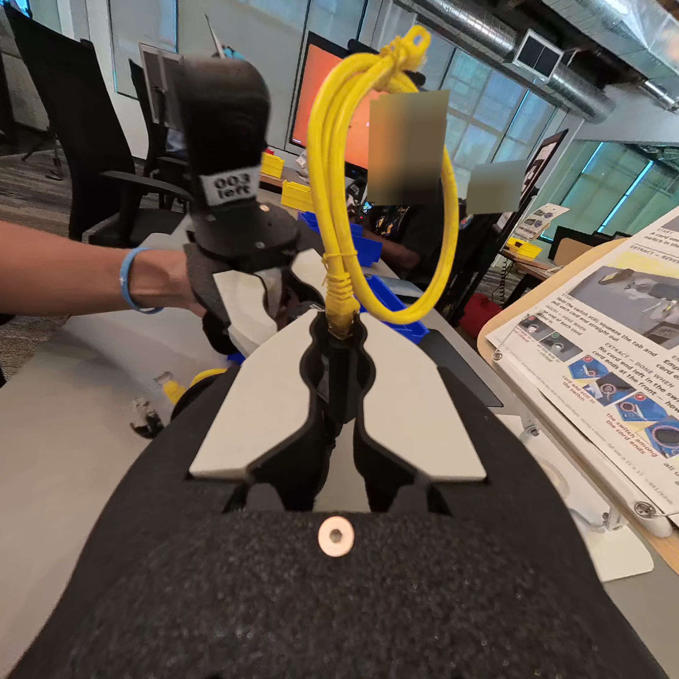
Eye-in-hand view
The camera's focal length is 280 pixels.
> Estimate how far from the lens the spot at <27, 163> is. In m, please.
2.789 m, roughly.
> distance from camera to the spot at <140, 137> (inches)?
153.5 in or so.
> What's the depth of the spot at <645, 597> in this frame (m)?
About 0.307 m.
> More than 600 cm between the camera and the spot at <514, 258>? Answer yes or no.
no
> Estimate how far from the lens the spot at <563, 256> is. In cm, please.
The depth is 239.1 cm.
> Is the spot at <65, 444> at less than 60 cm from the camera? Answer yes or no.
yes
